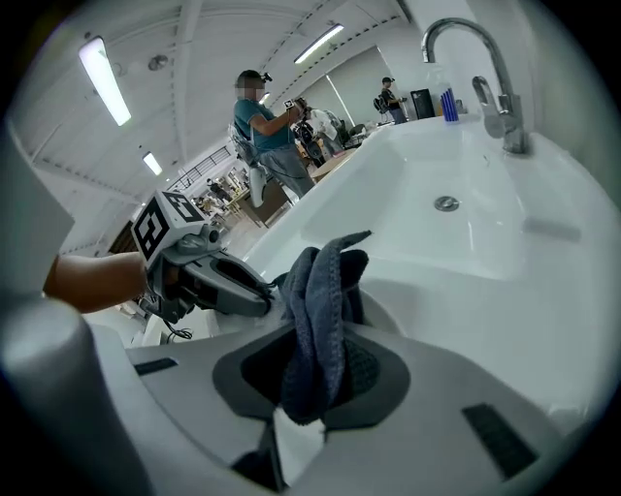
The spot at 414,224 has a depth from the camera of 322mm.
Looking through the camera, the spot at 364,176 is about 400mm away.
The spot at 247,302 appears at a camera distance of 146mm.
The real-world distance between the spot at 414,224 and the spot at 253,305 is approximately 388mm.
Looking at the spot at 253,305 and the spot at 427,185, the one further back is the spot at 427,185.
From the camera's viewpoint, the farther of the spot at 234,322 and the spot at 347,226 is the spot at 347,226.
